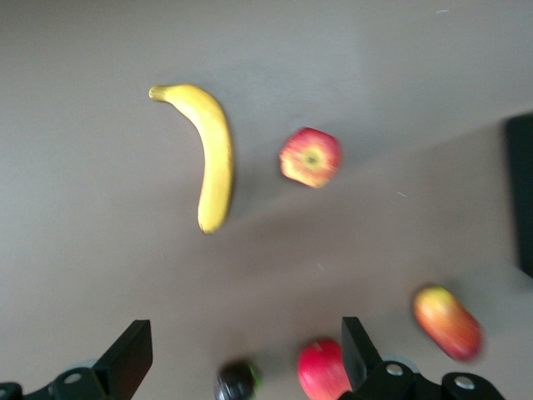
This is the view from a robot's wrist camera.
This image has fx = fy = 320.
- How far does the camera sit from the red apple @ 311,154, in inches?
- That's 14.2 inches.
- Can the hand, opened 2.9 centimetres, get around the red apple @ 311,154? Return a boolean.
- false
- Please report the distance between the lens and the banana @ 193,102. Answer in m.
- Depth: 0.380 metres.
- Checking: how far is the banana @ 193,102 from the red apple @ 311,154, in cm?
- Looks like 15.3 centimetres.
